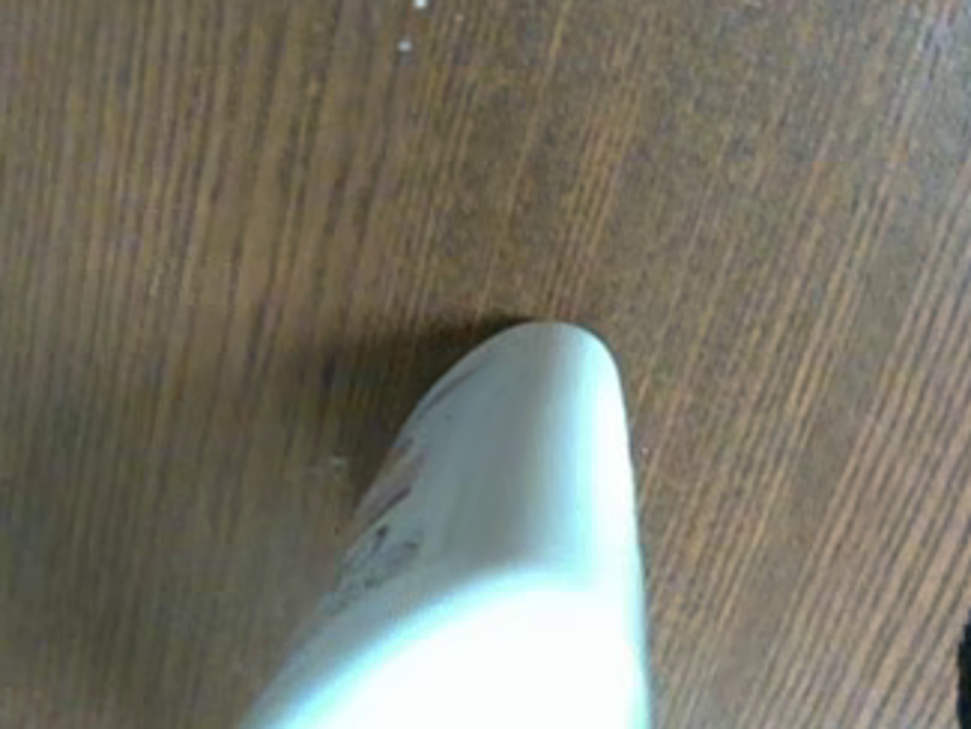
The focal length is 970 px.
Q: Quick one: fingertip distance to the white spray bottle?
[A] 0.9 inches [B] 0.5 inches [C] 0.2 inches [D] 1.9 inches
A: A
